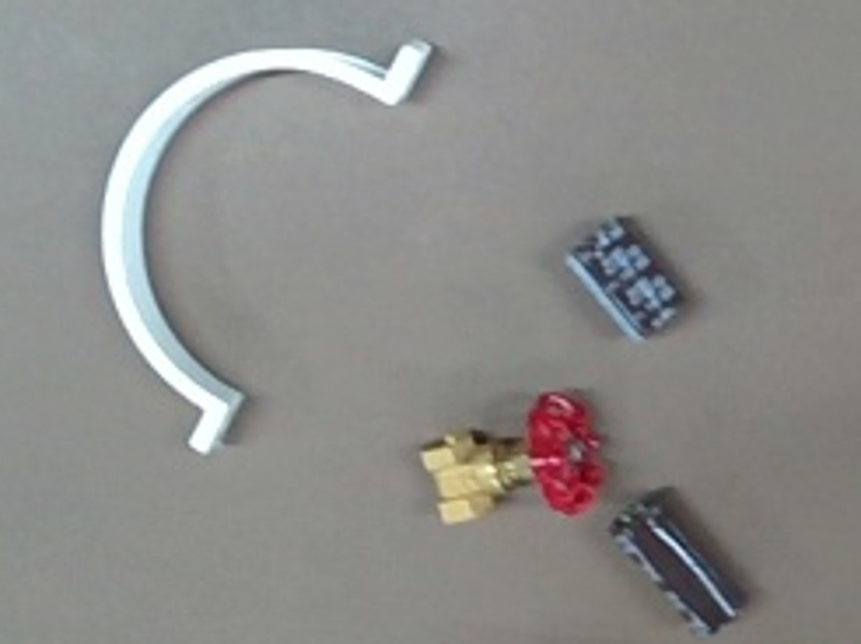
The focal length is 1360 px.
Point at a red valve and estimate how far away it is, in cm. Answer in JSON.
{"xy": [561, 425], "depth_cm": 55.9}
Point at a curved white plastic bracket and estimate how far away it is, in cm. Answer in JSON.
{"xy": [155, 127], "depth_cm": 57.2}
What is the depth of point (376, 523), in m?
0.612
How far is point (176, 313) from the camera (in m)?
0.602
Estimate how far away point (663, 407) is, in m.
0.596
